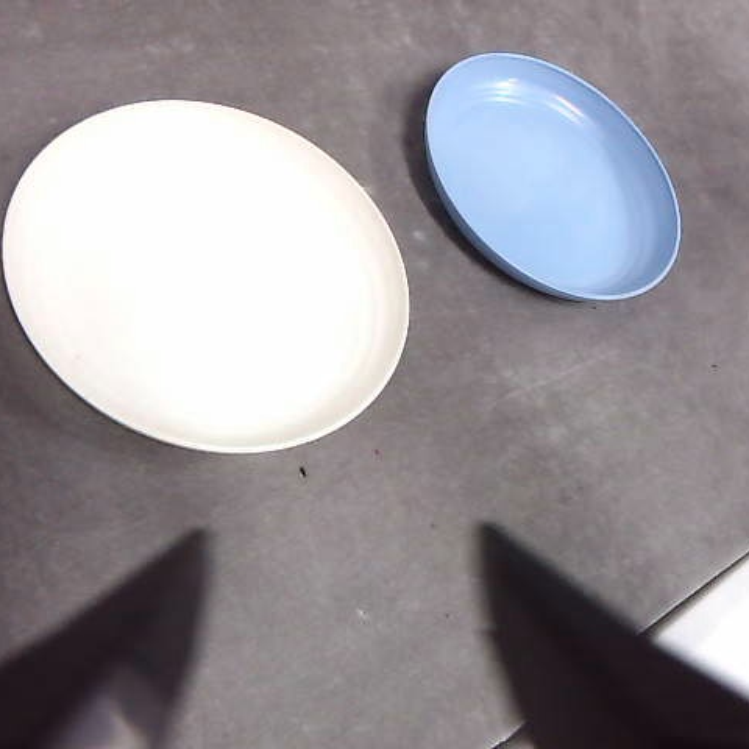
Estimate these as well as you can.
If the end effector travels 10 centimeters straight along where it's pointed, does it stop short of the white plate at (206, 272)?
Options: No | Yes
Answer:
Yes
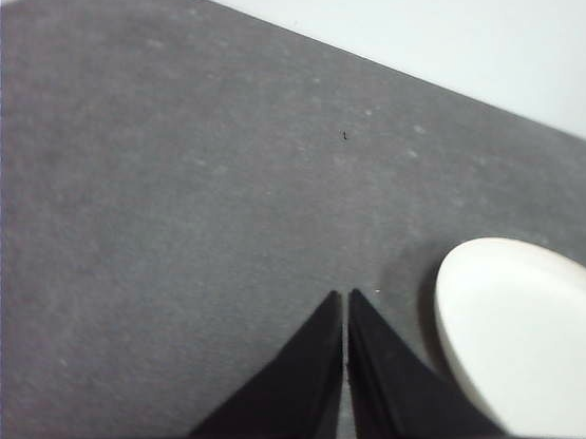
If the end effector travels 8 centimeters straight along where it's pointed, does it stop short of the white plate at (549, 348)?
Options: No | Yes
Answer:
Yes
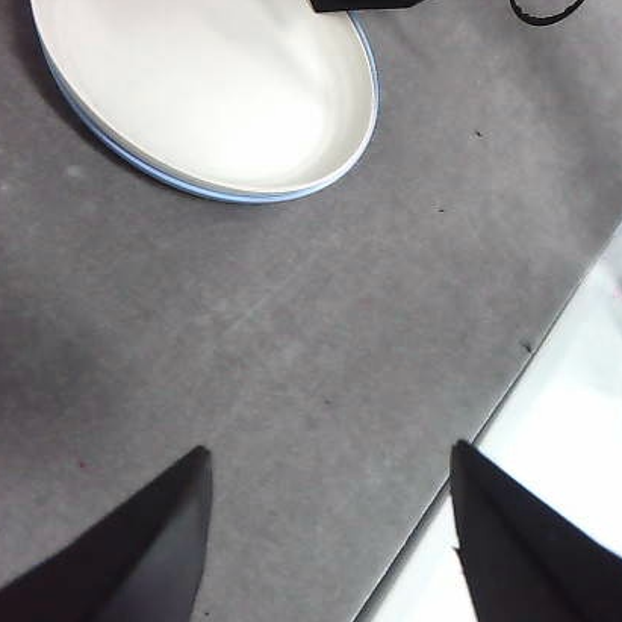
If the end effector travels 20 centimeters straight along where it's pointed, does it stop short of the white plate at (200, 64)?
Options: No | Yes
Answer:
Yes
